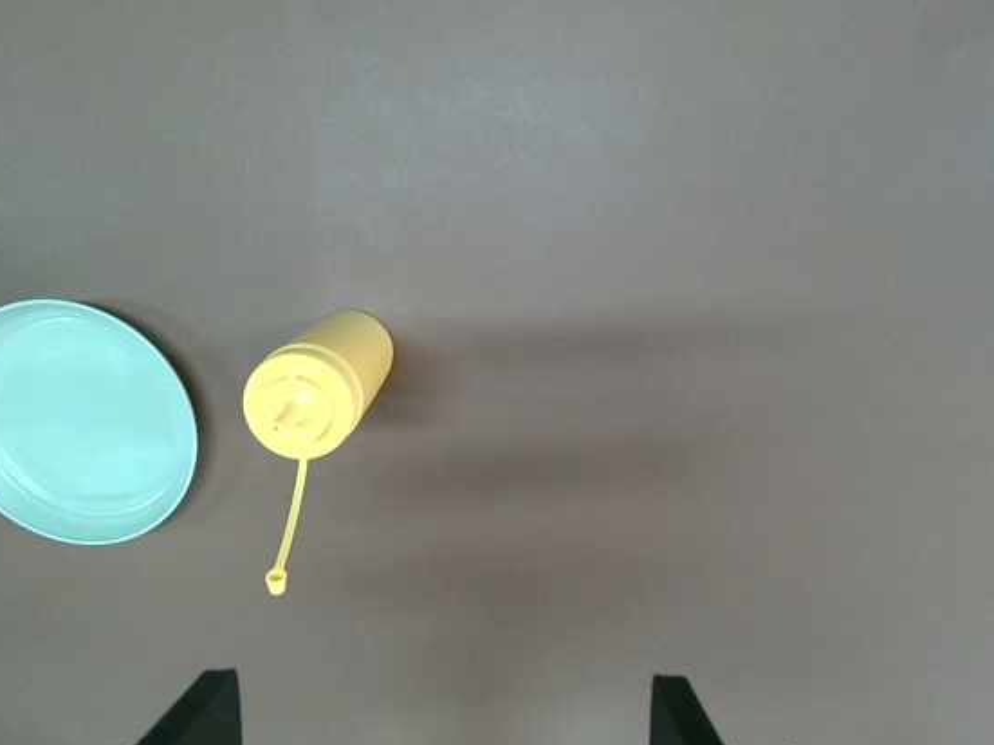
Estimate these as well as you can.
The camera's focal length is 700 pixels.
Measure the sideways offset of the yellow squeeze bottle at pixel (316, 385) from the jaws.
A: right: 0.086m B: left: 0.086m
Answer: B
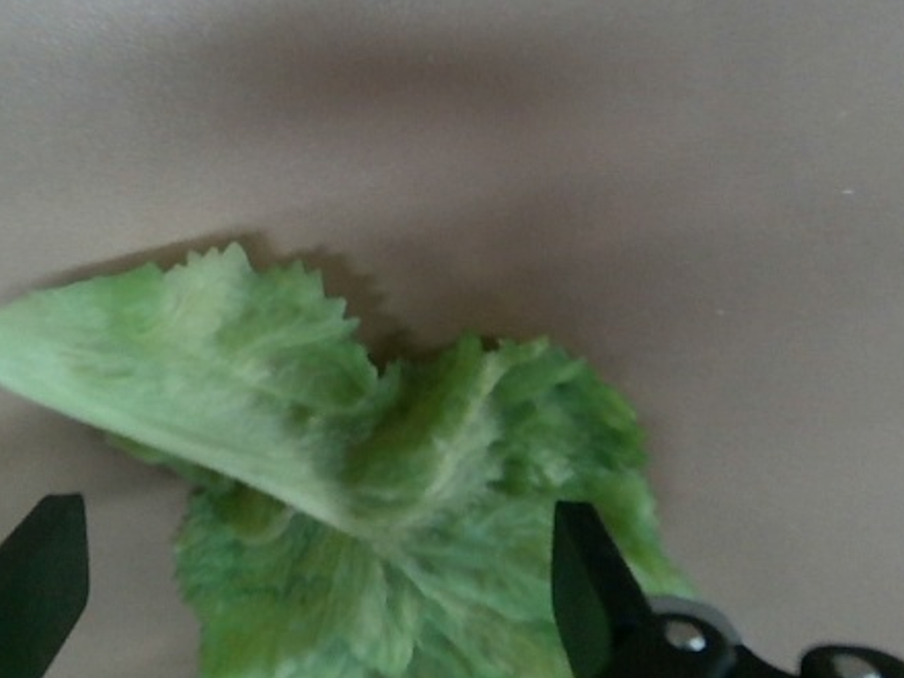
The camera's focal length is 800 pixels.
Measure the sideways offset of the leaf at pixel (395, 498) from the jaws.
Answer: Right: 0.014m.
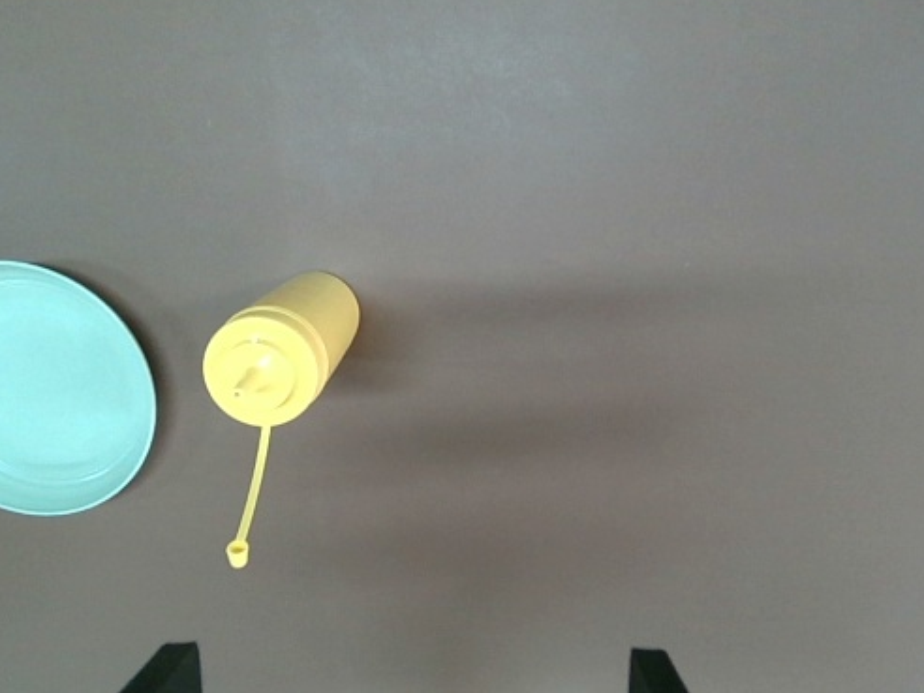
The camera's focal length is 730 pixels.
Measure the sideways offset of the yellow squeeze bottle at pixel (284, 344) from the jaws.
A: left: 0.084m B: right: 0.084m
Answer: A
